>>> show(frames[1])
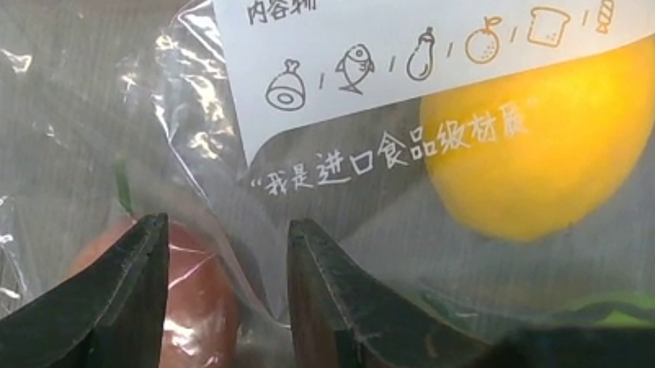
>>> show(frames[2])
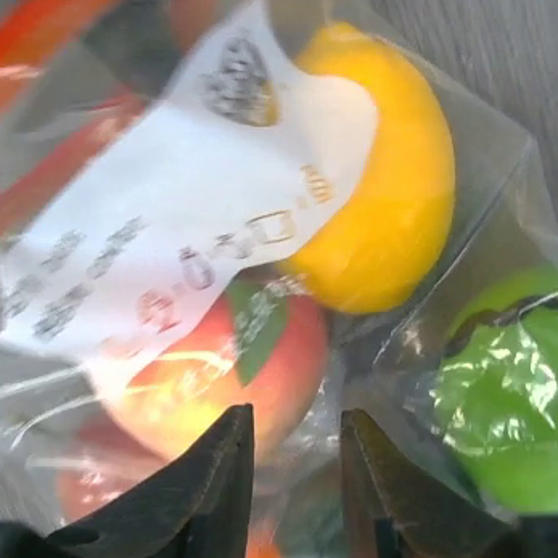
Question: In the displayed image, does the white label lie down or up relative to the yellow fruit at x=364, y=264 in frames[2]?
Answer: Up

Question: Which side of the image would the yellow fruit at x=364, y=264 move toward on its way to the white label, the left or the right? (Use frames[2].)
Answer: Left

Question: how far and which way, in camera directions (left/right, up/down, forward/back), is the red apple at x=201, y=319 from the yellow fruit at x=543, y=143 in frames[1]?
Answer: 95 mm left, 57 mm down and 34 mm forward

